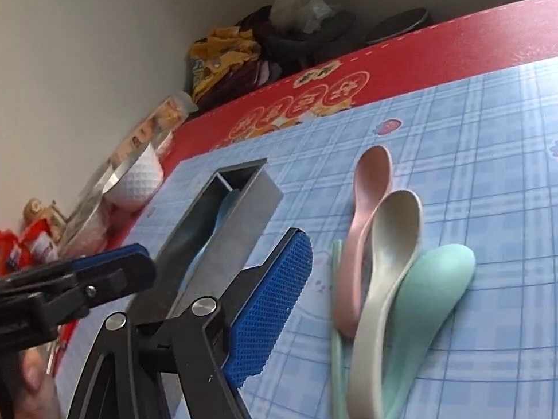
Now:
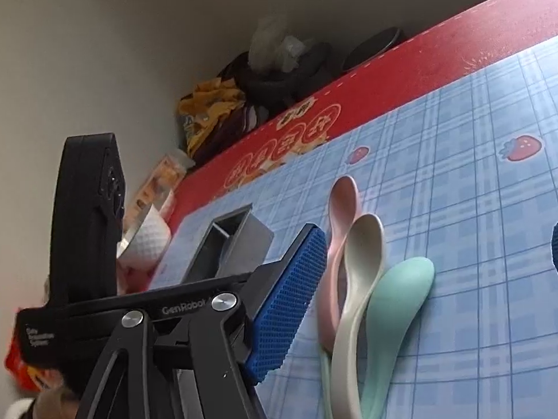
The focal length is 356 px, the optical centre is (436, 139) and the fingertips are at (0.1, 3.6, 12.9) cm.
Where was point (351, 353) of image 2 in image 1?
[378, 341]
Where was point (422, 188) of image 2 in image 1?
[462, 172]
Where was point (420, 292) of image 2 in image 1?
[459, 282]
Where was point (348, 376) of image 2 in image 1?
[373, 367]
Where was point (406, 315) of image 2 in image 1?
[443, 305]
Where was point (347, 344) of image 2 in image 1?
[374, 331]
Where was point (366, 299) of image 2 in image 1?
[398, 283]
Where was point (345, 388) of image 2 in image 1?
[368, 381]
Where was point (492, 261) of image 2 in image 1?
[539, 259]
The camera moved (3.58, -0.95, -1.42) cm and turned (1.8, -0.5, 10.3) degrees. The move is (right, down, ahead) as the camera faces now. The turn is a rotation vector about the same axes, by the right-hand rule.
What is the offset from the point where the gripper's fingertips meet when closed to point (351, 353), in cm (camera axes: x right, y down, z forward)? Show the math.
Match in image 1: (378, 341)
Lens distortion: too large to triangulate
Depth: about 15.5 cm
Right of the camera: about -4.4 cm
Down from the camera: about 11.0 cm
Offset = (right, down, depth) - fingertips = (-4.4, 11.0, 15.5) - (0.1, 3.6, 12.9) = (-4.5, 7.4, 2.6) cm
Between the fingers? no
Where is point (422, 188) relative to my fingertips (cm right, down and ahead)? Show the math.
Match in image 1: (462, 172)
Lens distortion: small
Corrected for the turn = (462, 172) rotated by (-1.8, 0.5, -10.3) degrees = (472, 178)
Disparity in x = 472 - 422 = 50 px
Pixels from centre = 472 - 436 = 36 px
Depth = (focal length * move right - pixels from centre * move ahead) / disparity = (356 * 3.58 - 36 * (-1.42)) / 50 = (1274.48 - (-51.12)) / 50 = 1325.6 / 50 = 26.5 cm
Right of the camera = (x - centre x) * depth / focal length = (422 - 436) * 26.5 / 356 = -1.0 cm
Down from the camera = (y - centre y) * depth / focal length = (188 - 139) * 26.5 / 356 = 3.6 cm
Offset = (right, down, depth) - fingertips = (-1.0, 3.6, 26.5) - (0.1, 3.6, 12.9) = (-1.1, 0.0, 13.6) cm
Between the fingers? no
